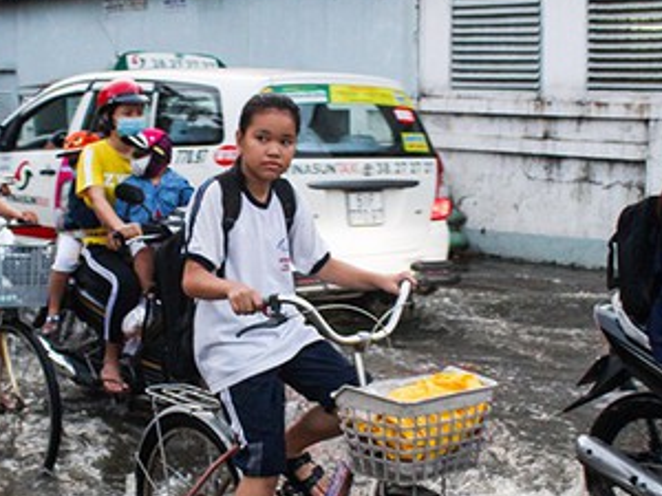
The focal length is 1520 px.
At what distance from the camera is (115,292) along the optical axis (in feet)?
25.3

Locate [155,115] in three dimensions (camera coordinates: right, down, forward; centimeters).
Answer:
(-117, -88, 1015)

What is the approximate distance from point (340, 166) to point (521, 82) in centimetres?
484

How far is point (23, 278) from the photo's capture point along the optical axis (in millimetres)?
6637

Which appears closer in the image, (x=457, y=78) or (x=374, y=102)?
(x=374, y=102)

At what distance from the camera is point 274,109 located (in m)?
4.74

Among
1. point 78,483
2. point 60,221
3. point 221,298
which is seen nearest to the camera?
point 221,298

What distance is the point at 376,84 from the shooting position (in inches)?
416

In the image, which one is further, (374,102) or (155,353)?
(374,102)

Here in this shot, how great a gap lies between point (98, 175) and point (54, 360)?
1242 millimetres

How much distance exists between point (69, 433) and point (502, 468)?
2307 millimetres

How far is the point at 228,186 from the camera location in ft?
16.1

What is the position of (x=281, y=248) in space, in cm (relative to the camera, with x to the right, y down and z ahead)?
(-16, 0, 499)

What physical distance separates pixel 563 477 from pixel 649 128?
6760 millimetres

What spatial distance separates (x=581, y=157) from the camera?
13841 mm

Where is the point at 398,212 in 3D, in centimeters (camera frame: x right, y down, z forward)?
(46, -24, 1044)

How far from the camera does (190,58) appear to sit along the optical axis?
14.2 meters

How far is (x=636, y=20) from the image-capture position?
13.5m

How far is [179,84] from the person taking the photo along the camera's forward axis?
33.7ft

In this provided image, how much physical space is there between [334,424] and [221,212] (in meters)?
0.78

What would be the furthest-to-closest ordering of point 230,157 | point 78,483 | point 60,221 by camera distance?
point 230,157 > point 60,221 > point 78,483

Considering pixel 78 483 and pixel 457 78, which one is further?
pixel 457 78

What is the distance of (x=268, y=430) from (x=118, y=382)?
3.11 m
